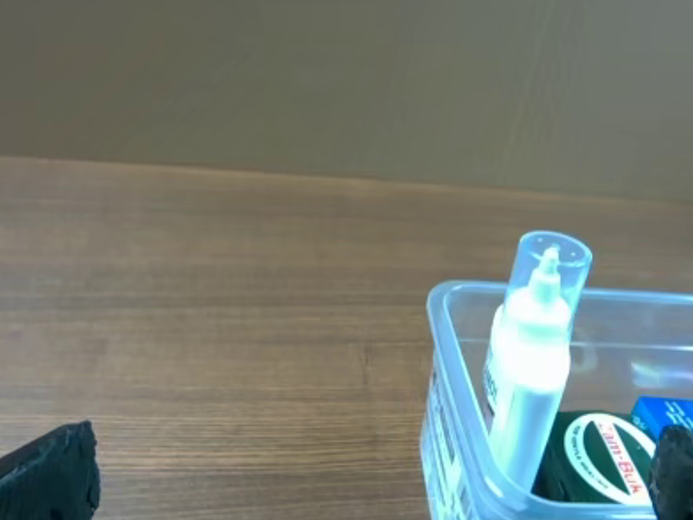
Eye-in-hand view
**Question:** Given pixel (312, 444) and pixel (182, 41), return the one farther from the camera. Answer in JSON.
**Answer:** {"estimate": "pixel (182, 41)"}

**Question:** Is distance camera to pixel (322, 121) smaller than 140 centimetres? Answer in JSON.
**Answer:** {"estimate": true}

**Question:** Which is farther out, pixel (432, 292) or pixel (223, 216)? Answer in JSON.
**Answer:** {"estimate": "pixel (223, 216)"}

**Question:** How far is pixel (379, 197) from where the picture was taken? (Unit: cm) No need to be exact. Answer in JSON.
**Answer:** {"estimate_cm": 60}

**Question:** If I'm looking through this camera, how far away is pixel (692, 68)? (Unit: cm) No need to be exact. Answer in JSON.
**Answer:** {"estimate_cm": 59}

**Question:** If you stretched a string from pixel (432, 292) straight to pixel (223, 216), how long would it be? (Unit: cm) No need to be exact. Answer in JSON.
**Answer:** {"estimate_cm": 30}

